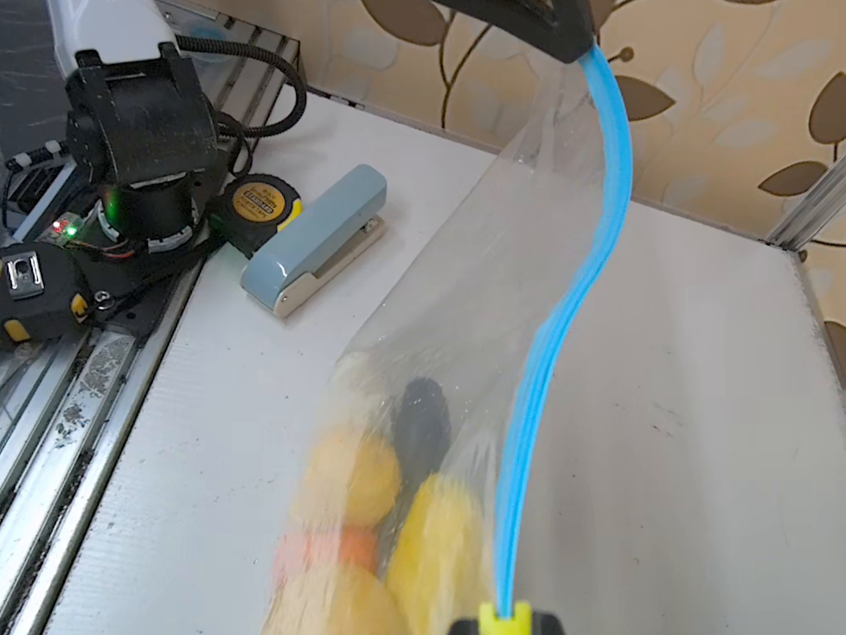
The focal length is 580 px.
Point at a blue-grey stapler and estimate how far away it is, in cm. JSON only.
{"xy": [319, 237], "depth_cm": 48.1}
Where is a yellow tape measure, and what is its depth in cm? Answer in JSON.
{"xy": [261, 201], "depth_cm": 50.8}
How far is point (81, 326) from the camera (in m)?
0.423
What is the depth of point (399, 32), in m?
0.684
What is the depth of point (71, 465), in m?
0.376
